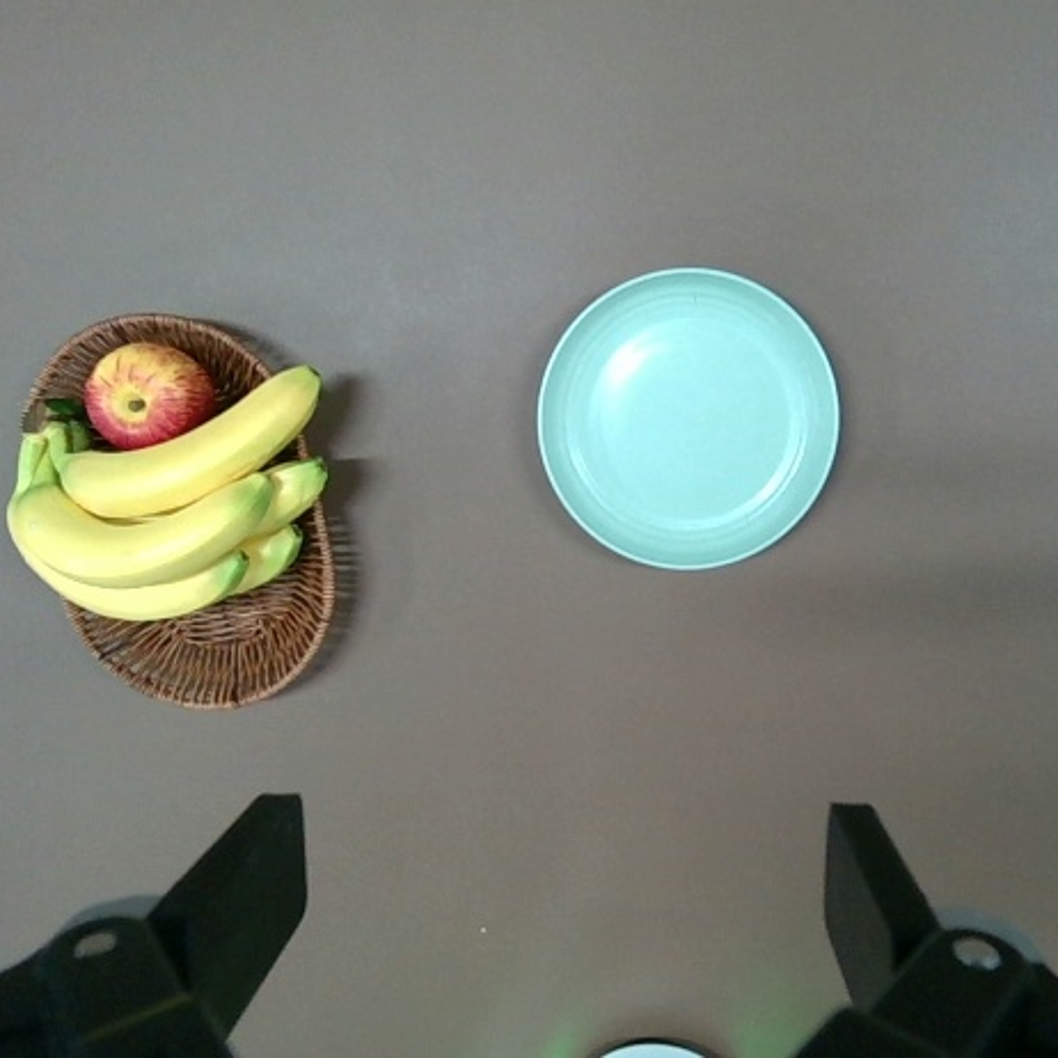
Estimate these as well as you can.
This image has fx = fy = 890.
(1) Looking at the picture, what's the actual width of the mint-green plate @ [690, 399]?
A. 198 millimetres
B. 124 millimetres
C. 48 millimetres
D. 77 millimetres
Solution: A
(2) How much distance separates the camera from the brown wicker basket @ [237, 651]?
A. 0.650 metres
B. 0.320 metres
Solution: A
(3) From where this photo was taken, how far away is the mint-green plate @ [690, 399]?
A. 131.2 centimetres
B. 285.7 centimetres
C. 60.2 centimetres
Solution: C
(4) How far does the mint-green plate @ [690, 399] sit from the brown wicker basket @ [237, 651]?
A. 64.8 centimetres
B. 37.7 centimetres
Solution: B
